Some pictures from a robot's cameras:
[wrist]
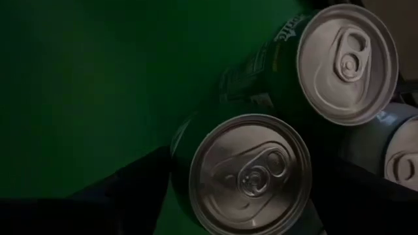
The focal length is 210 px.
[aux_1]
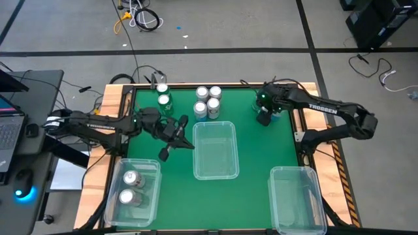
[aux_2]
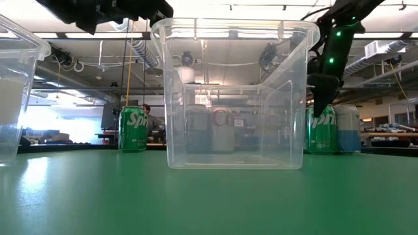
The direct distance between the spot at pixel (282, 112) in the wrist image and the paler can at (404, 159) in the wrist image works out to 6.3 centimetres.
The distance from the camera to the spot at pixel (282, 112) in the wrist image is 9.6 centimetres.
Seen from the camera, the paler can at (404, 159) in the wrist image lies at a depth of 9.9 centimetres.
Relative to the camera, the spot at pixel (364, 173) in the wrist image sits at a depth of 7.3 centimetres.
